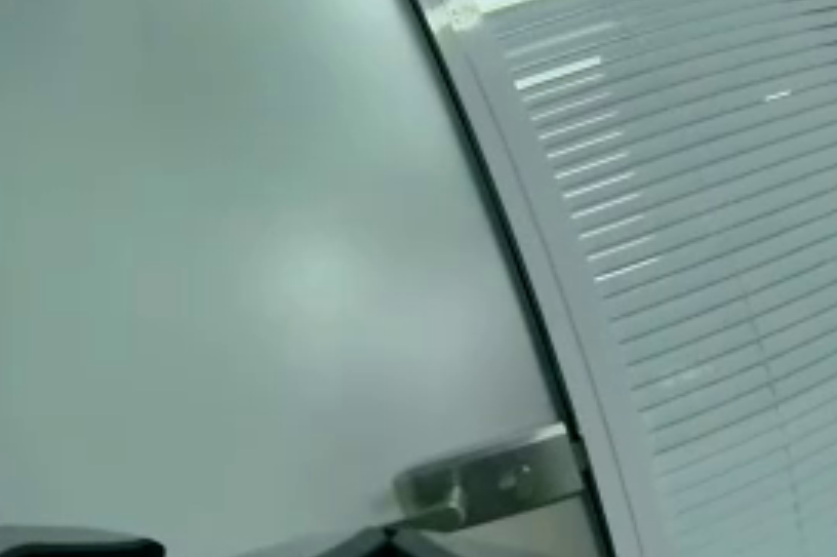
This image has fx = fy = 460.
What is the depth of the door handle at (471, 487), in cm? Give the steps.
Physical size ~ 17.4 cm
Endpoints: (403, 507), (580, 455)
Size in pixels = sqrt((580 - 403)**2 + (507 - 455)**2) = 184 px
Depth = focal length * physical size / size in pixels = 460 * 17.4 / 184 = 43.5 cm
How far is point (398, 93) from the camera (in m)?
0.464
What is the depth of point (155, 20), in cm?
52.5
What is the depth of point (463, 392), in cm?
44.0
